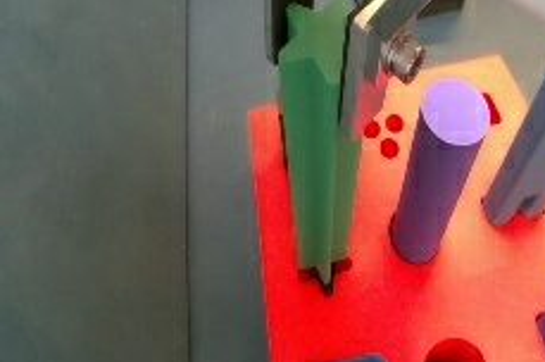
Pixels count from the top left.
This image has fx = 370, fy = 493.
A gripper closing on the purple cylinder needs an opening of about 30mm.
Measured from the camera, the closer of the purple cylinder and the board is the purple cylinder.
